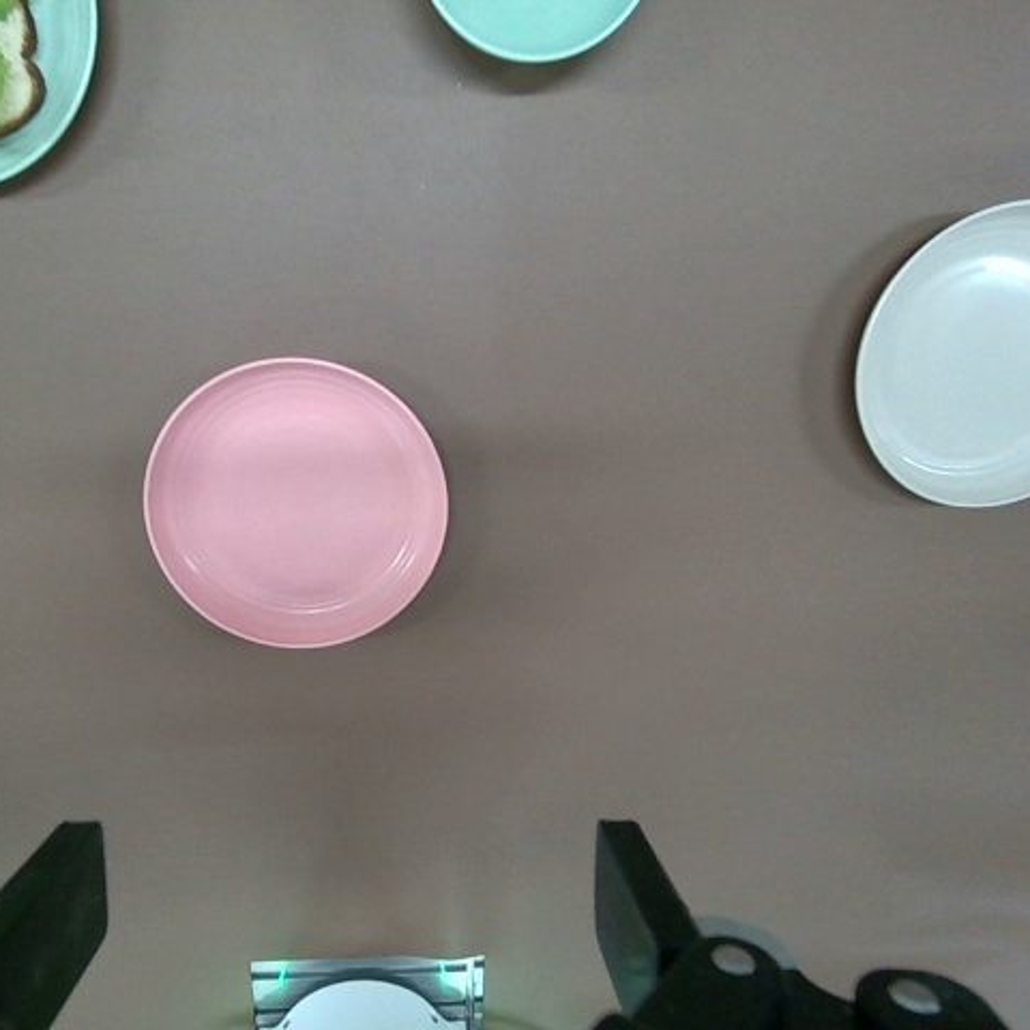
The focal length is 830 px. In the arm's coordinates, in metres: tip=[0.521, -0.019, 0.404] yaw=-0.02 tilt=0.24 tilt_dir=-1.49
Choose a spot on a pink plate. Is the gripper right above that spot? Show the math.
Pink plate: at (297, 505)
Spot straight below the gripper: (372, 419)
Offset right in the picture ≈ -0.053 m
Offset up in the picture ≈ -0.059 m
Picture right, in the arm's axes = (cos(yaw), sin(yaw)) = (cos(-0.02), sin(-0.02)) = (1.000, -0.020)
Picture up, in the arm's axes = (-sin(yaw), cos(yaw)) = (0.020, 1.000)
Move = offset right · picture right + offset up · picture up = -0.053 · (1.000, -0.020) + (-0.059) · (0.020, 1.000) = (-0.054, -0.058) m
Target = tip + move = (0.521, -0.019) + (-0.054, -0.058) = (0.467, -0.077) m
Distance to move = √((-0.054)² + (-0.058)²) = 0.079 m
Lined up (within 0.02 m)? 0.079 ≥ 0.02, so no
